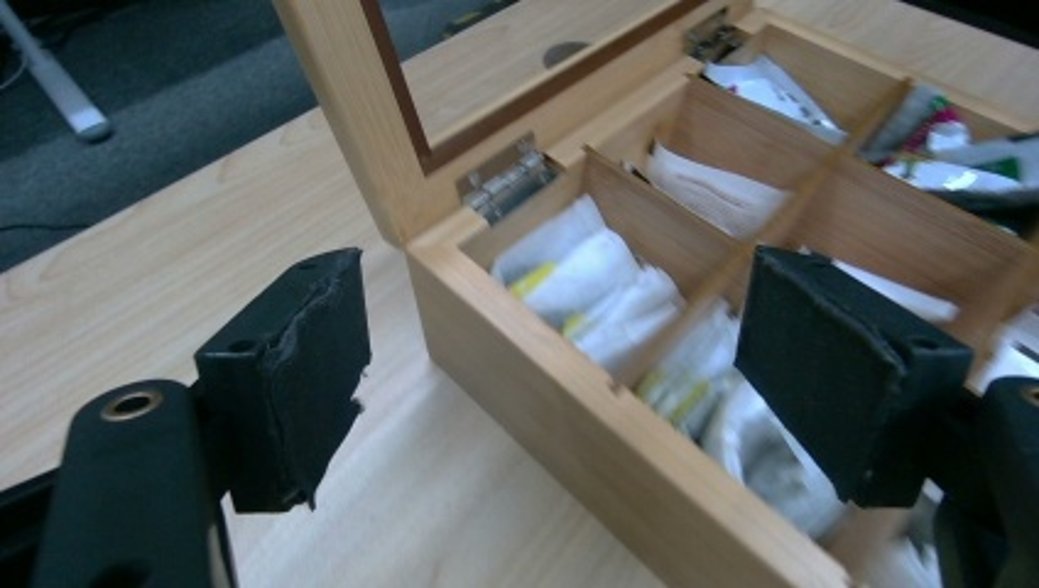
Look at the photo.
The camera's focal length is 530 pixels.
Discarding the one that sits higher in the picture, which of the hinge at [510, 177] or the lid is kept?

the hinge

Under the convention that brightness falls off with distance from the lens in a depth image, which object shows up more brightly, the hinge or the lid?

the hinge

